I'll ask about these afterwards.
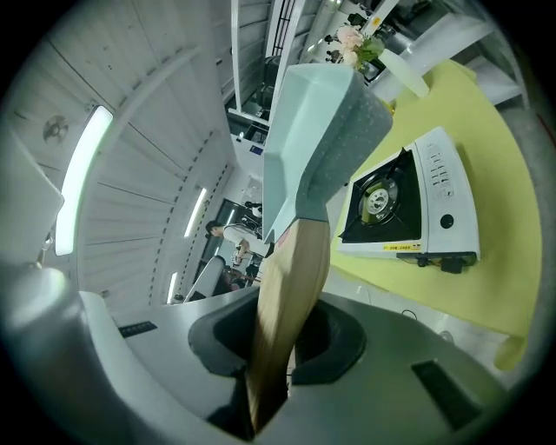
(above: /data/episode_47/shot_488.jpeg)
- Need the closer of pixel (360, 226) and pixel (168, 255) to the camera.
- pixel (360, 226)
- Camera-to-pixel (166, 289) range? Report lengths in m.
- 2.57 m
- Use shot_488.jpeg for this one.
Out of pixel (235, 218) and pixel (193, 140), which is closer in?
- pixel (193, 140)
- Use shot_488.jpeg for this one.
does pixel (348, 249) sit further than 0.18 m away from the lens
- yes
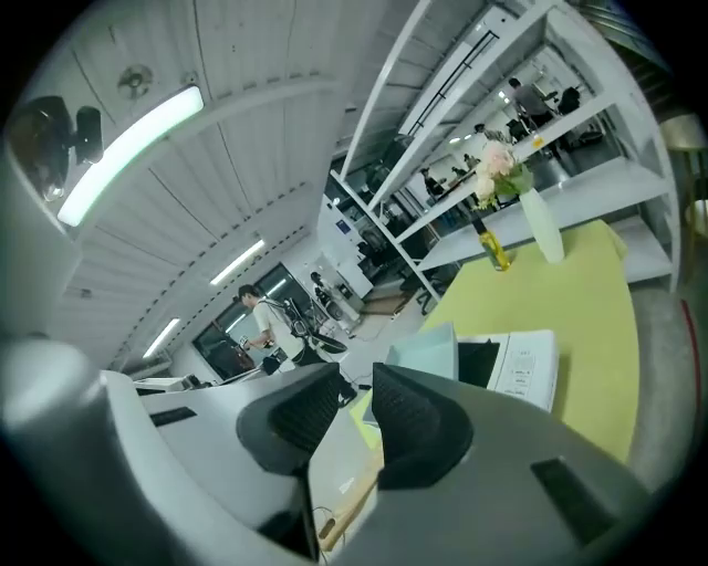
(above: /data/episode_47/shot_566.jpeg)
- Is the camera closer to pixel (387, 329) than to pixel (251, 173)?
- no
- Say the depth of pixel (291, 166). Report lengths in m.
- 2.18 m
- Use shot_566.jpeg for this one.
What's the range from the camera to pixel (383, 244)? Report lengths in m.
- 5.04 m
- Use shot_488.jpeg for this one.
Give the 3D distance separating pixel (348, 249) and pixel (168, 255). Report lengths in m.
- 3.46 m
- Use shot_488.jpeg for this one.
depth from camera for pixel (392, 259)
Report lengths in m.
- 0.25 m
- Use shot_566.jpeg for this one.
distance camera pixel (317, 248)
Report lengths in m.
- 4.57 m
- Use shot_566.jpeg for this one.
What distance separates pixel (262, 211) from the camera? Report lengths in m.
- 2.56 m
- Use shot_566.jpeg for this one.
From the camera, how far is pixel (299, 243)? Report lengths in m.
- 4.49 m
